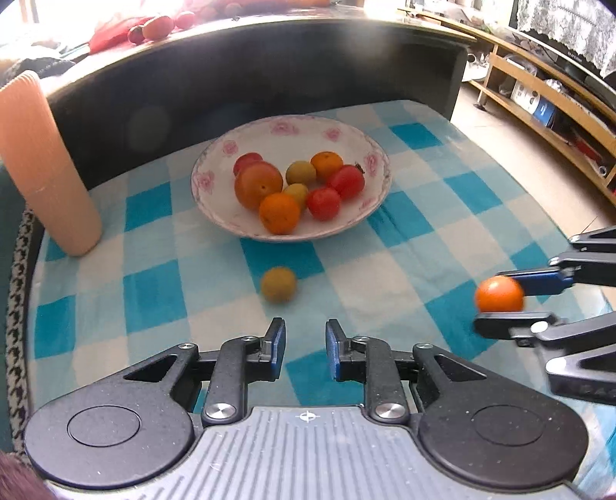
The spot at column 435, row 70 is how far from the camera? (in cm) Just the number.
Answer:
34.9
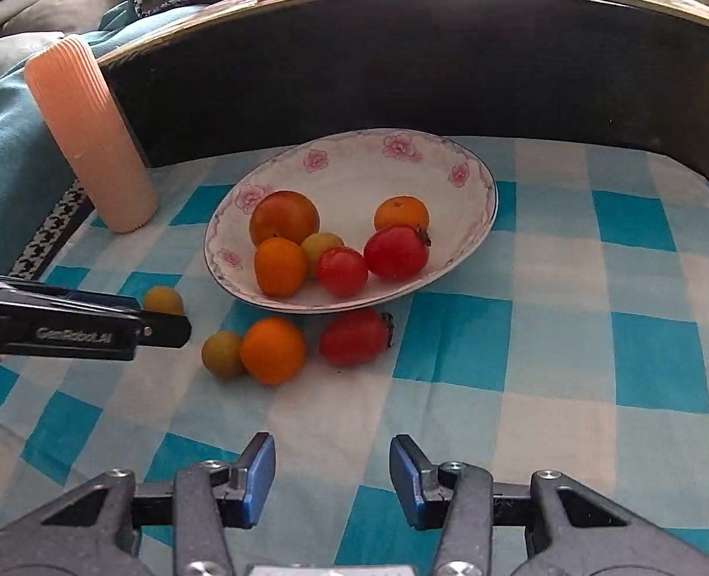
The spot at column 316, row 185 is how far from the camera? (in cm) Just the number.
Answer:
32.5
